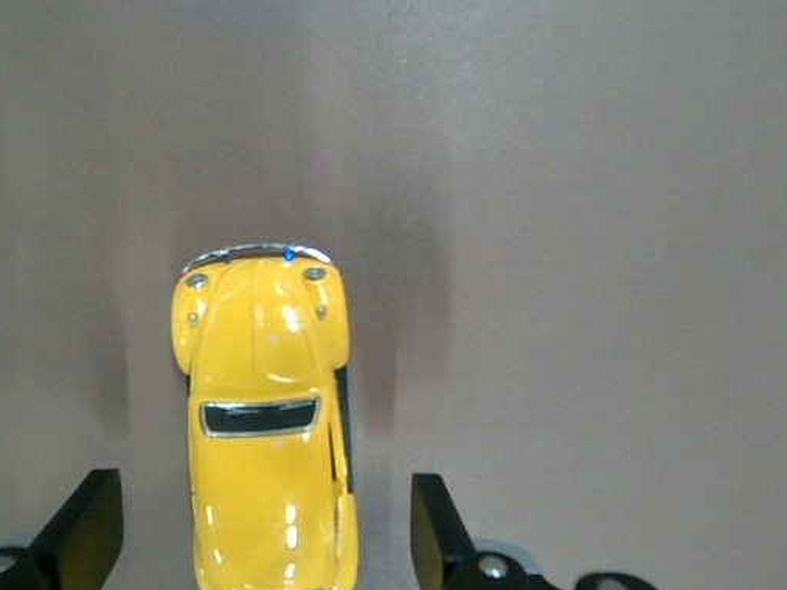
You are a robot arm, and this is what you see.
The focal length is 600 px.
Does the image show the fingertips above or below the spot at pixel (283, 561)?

Above.

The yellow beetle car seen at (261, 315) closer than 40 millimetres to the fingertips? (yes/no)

No.

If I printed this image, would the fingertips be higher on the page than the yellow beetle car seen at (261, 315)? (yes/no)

No.

